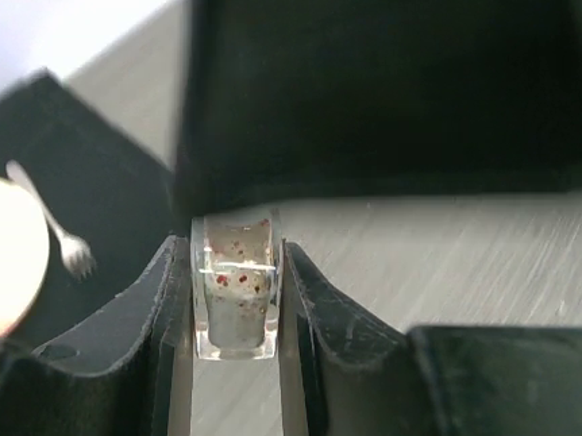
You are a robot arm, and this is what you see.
the point at x=407, y=131 z distance from camera - 71 millimetres
less depth (the point at x=70, y=181 vs the point at x=204, y=159) - the point at x=204, y=159
the point at x=185, y=155 camera distance - 88 millimetres
